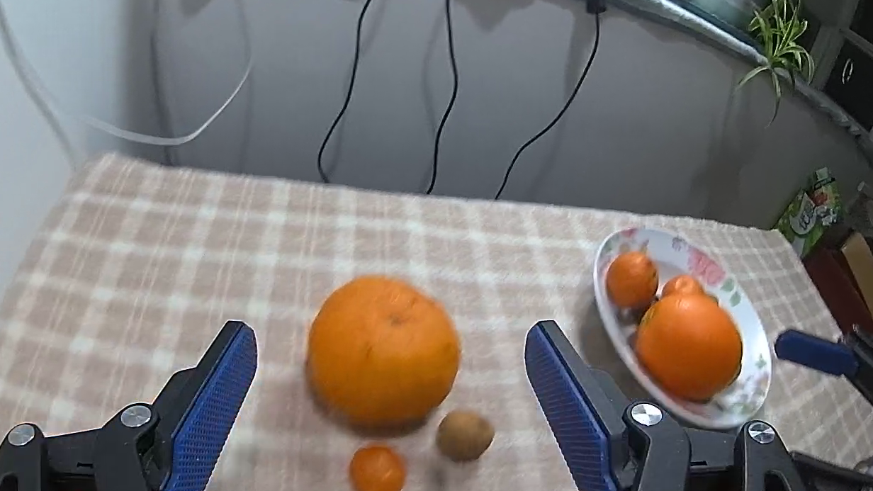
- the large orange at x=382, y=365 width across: 7.0 centimetres
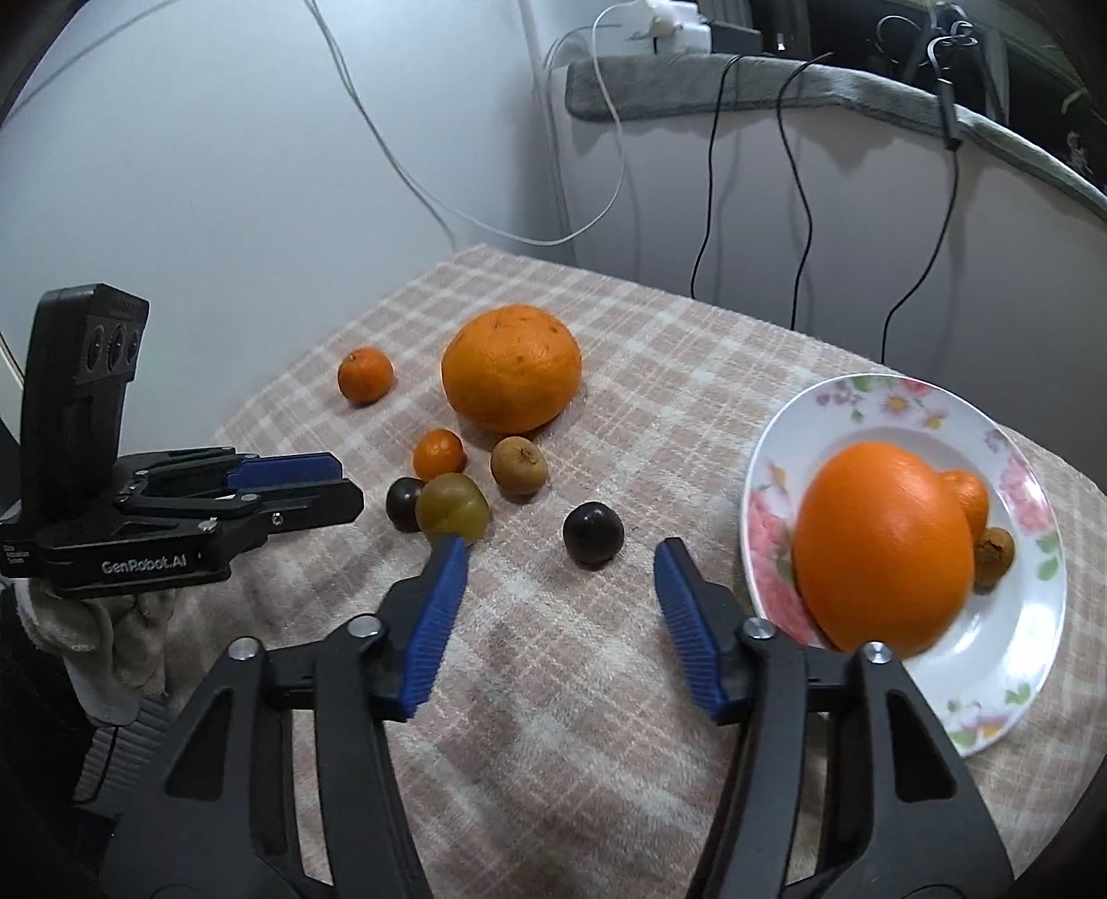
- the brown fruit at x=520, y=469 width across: 2.5 centimetres
